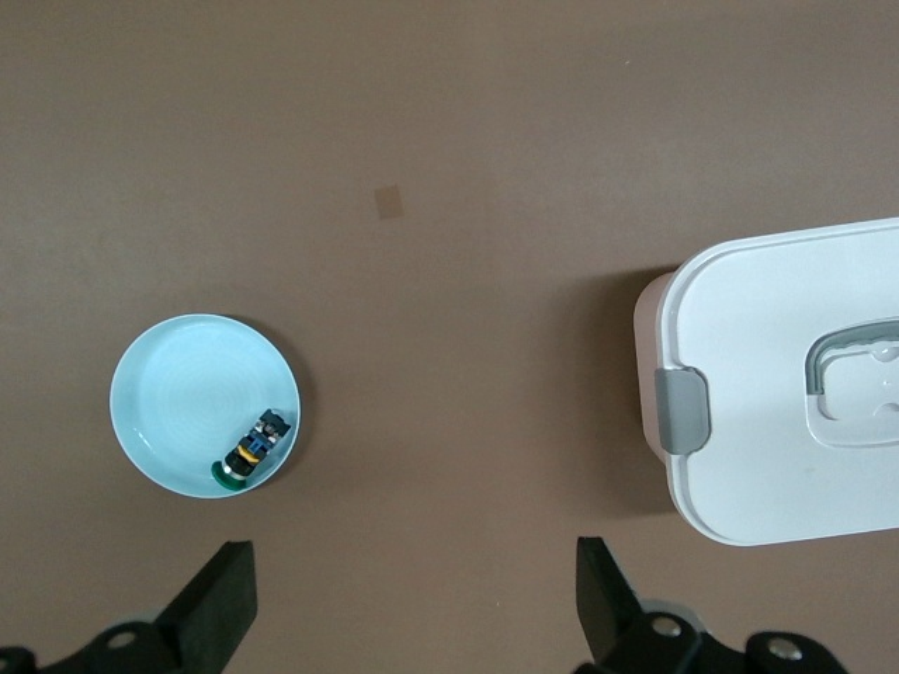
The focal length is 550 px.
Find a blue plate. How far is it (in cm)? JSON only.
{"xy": [184, 407], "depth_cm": 54.8}
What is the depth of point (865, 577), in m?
0.582
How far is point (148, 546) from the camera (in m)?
0.565
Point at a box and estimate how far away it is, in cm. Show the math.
Location: (785, 407)
Edge pixels: (763, 237), (788, 540)
Span in pixels = sqrt((788 - 763)^2 + (540 - 237)^2) = 304 px
True span ≈ 23.2 cm
Depth = focal length * true span / span in pixels = 550 * 23.2 / 304 = 42.0 cm
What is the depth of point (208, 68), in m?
0.513
